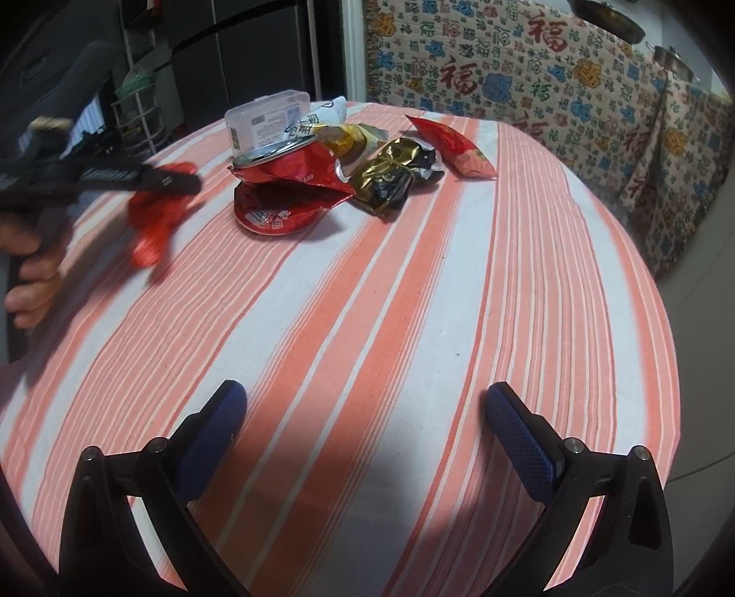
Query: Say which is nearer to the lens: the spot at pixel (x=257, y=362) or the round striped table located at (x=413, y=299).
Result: spot at pixel (x=257, y=362)
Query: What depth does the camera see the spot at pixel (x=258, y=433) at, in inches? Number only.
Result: 4.0
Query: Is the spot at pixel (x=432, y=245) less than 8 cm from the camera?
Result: No.
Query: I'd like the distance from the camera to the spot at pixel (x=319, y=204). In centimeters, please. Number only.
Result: 15.9
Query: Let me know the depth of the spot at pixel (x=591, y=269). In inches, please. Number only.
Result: 5.9
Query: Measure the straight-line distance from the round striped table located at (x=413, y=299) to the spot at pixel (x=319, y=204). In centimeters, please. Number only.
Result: 7.8
